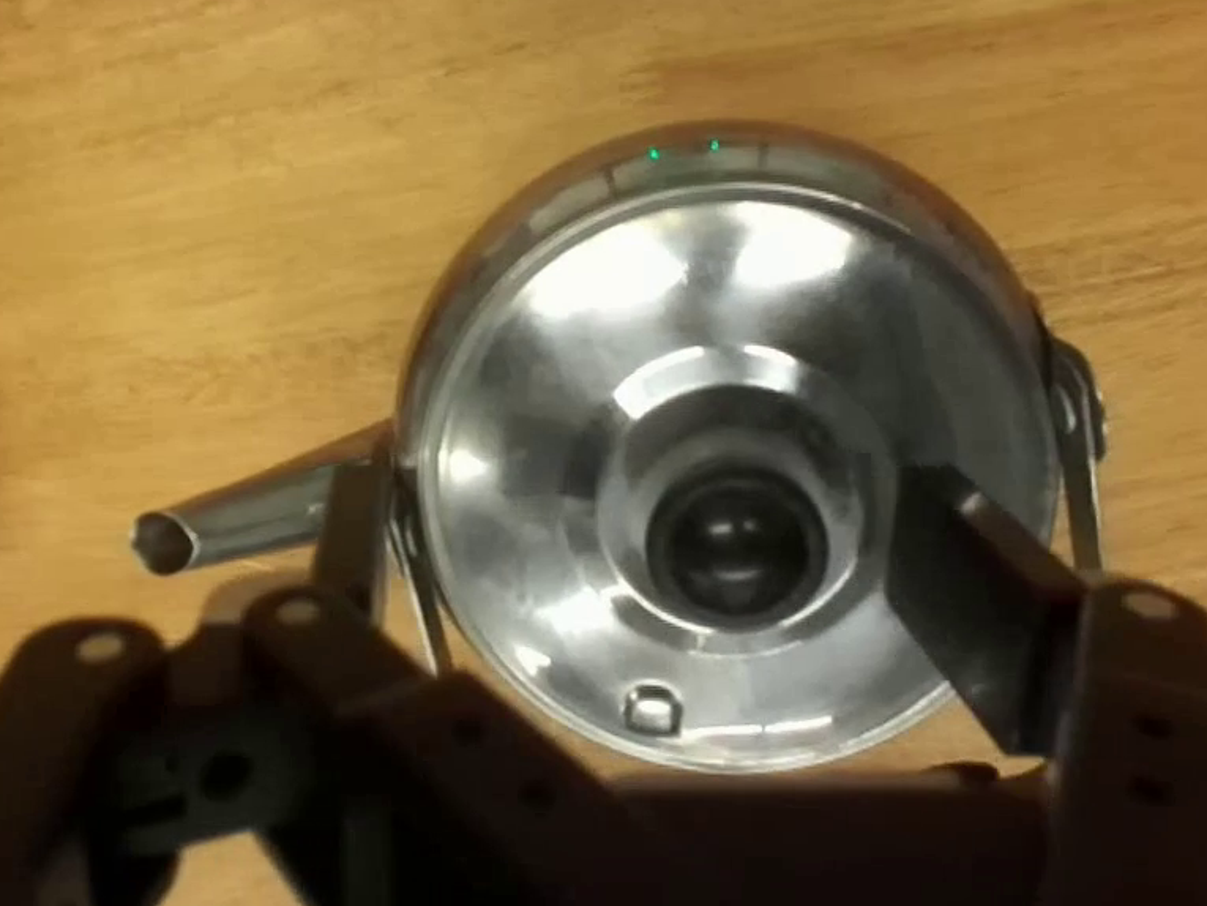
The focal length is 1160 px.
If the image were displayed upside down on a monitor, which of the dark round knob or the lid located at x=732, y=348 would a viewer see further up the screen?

The dark round knob

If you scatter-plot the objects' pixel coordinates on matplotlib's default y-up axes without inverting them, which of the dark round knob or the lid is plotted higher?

The dark round knob

